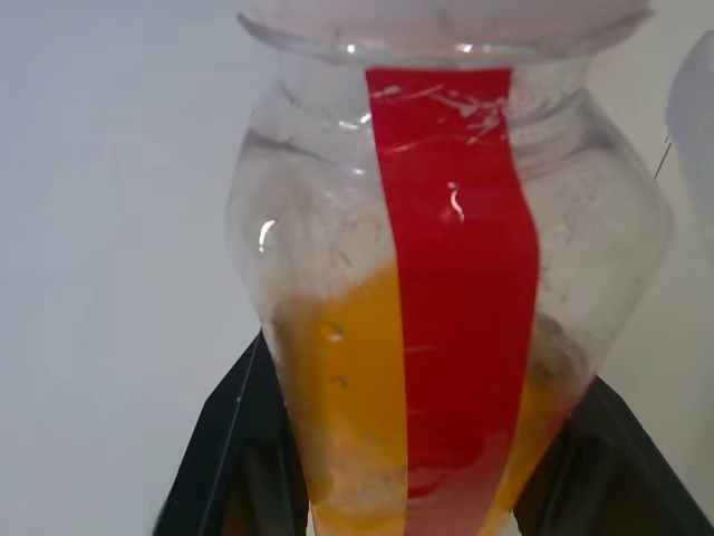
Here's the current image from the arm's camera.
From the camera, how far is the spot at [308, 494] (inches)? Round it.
Roughly 3 inches from the viewpoint.
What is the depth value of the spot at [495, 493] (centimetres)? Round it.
Roughly 6 centimetres from the viewpoint.
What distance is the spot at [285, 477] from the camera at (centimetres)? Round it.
Maybe 6 centimetres.
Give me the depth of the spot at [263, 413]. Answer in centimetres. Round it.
Approximately 6 centimetres.
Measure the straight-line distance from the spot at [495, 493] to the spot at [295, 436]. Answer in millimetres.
About 30 millimetres, straight-line.
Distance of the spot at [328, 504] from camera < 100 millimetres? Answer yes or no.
yes
